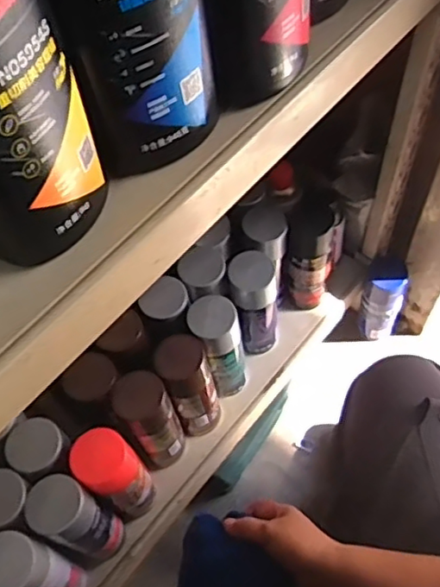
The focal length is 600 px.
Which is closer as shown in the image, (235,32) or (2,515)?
(235,32)

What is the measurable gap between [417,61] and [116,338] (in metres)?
0.472

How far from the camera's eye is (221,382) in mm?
858

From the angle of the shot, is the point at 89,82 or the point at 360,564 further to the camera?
the point at 360,564

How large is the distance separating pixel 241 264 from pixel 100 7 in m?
0.479

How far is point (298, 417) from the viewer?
1.021 metres

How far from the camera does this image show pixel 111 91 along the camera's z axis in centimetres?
36.4

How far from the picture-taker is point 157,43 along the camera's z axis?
1.146 feet

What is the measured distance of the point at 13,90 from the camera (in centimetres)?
29.4

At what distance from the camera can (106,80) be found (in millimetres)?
357

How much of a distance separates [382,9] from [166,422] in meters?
0.509

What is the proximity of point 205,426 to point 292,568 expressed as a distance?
34.6 cm

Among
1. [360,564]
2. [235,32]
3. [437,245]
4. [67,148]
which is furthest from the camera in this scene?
[437,245]

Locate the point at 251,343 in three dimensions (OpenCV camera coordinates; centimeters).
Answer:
(4.8, 7.6, 89.8)

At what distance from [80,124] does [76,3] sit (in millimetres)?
64

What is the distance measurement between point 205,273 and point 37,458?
31.2cm

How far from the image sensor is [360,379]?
2.009 ft

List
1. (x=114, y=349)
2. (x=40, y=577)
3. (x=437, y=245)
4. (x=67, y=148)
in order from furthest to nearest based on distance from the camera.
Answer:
1. (x=437, y=245)
2. (x=114, y=349)
3. (x=40, y=577)
4. (x=67, y=148)

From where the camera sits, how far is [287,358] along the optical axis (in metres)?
0.920

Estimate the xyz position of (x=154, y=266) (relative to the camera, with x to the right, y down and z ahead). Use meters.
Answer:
(-0.045, -0.019, 0.418)

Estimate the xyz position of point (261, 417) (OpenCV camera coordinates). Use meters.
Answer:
(0.067, 0.198, 0.960)

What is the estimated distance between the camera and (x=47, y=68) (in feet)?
1.021

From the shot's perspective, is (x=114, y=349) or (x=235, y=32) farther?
(x=114, y=349)
